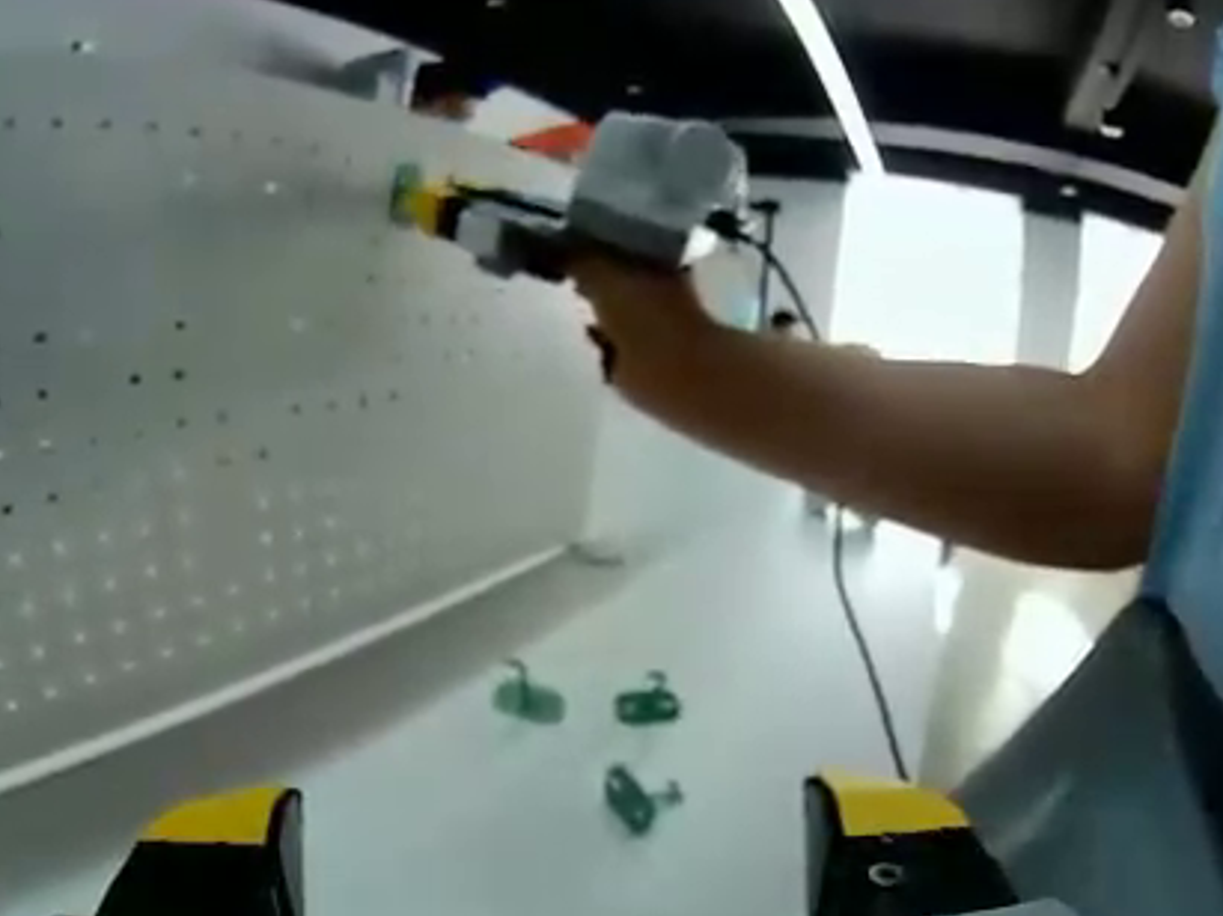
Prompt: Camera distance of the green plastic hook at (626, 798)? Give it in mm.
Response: 298

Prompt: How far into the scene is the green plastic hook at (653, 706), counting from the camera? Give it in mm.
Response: 389

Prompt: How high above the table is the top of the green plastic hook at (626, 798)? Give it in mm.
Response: 15

